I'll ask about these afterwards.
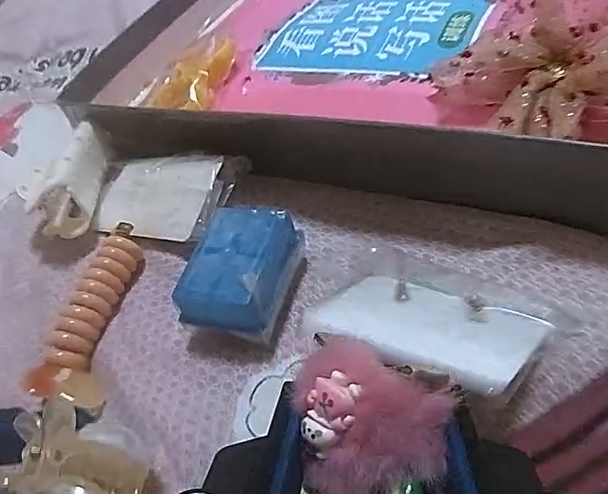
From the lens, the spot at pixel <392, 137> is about 0.18 m away.
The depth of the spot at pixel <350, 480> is 0.10 m.
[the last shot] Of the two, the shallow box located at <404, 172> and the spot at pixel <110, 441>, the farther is the shallow box located at <404, 172>.
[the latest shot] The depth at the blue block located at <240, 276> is 0.17 m.
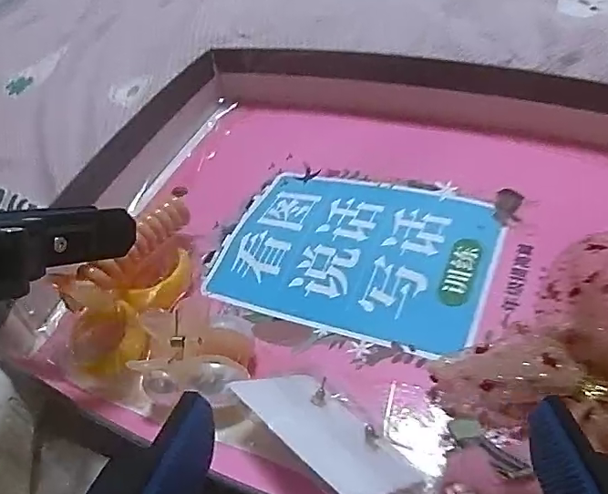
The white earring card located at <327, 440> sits 0.17 m from the camera.
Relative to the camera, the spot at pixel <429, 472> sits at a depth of 0.17 m.
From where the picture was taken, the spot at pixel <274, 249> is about 0.26 m away.
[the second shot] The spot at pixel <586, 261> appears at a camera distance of 0.17 m.
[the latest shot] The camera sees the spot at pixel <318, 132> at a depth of 0.32 m.
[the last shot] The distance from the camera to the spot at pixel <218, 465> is 0.19 m.
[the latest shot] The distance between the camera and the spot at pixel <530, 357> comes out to 0.17 m.
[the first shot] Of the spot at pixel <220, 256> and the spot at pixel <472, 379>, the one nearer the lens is the spot at pixel <472, 379>.
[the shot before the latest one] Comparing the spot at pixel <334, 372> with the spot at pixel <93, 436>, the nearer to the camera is the spot at pixel <334, 372>.
